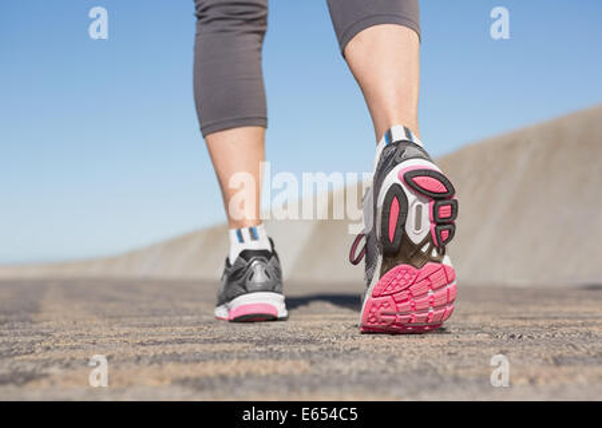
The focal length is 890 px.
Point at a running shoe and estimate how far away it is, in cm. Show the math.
Location: (406, 241)
Endpoints: (406, 129), (406, 332)
Size in pixels = 332 - 129 = 203 px
True size ≈ 23.0 cm
Distance from the camera = focal length × true size / size in pixels = 890 × 23.0 / 203 = 100.8 cm
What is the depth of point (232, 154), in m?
1.307
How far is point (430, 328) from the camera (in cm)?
103.2
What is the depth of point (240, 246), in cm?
126.5
